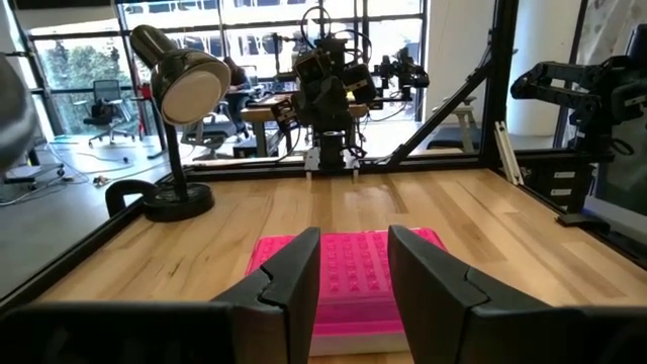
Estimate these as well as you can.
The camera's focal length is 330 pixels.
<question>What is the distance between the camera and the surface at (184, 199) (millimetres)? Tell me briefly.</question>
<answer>The estimated depth of the surface at (184, 199) from the camera is 594 millimetres.</answer>
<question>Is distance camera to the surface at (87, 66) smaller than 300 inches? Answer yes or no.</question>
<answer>yes</answer>
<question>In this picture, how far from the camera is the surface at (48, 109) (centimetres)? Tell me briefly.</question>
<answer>From where the picture was taken, the surface at (48, 109) is about 446.3 centimetres away.</answer>
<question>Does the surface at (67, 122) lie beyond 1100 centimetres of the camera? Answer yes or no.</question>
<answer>no</answer>
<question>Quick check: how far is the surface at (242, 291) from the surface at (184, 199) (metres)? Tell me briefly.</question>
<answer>As the crow flies, the surface at (242, 291) to the surface at (184, 199) is 0.582 metres.</answer>
